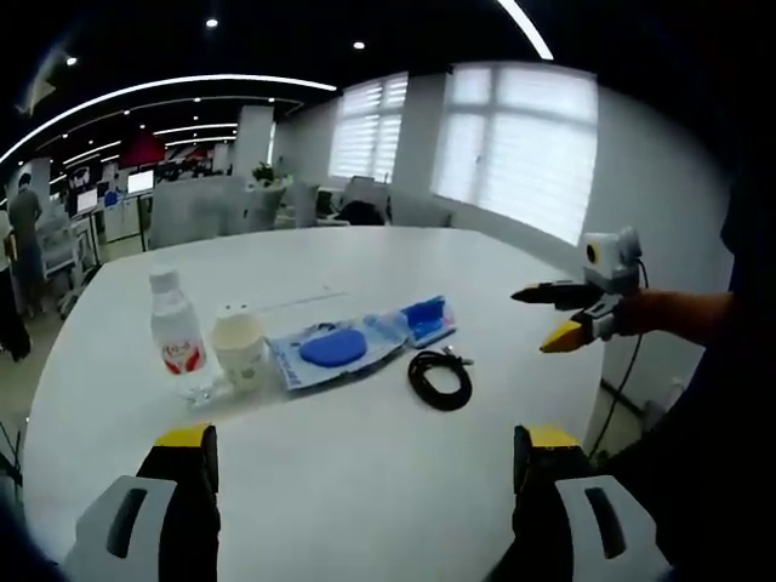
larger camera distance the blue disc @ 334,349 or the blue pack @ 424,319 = The blue pack.
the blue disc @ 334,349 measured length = 10 cm.
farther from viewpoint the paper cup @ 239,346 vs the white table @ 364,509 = The paper cup.
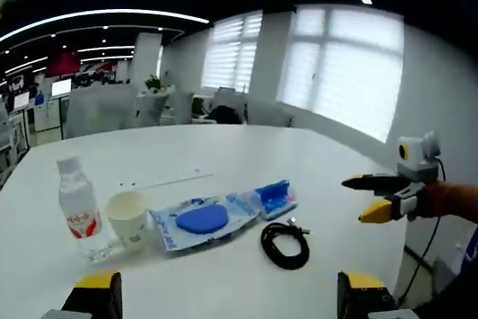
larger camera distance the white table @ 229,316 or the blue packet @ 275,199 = The blue packet.
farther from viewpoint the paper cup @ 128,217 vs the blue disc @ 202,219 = The blue disc.
